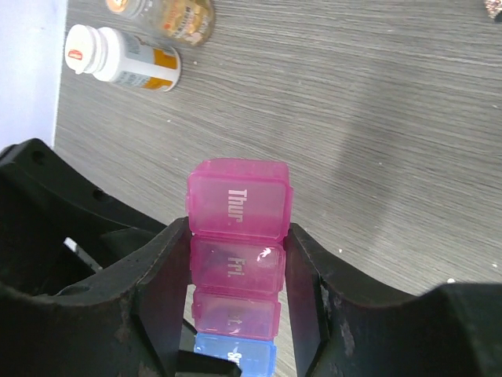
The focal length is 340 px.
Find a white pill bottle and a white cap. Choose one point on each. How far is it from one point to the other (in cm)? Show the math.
White pill bottle: pixel (124, 59), depth ≈ 31.6 cm
White cap: pixel (82, 41), depth ≈ 29.6 cm
Gap across the image ≈ 3.1 cm
Depth gap = 31.6 − 29.6 = 2.0 cm
Distance = √(gap across the image² + depth gap²) = √(3.1² + 2.0²) = 3.7 cm
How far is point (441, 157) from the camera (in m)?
0.23
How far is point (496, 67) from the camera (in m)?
0.21
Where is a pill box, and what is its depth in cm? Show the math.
Position in the image: (239, 188)
Edges: (187, 195), (291, 201)
Size in pixels = √((291 − 187)² + (201 − 195)²) = 104 px
Actual size ≈ 4.0 cm
Distance = focal length × actual size / size in pixels = 340 × 4.0 / 104 = 13.1 cm
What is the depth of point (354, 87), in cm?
26.3
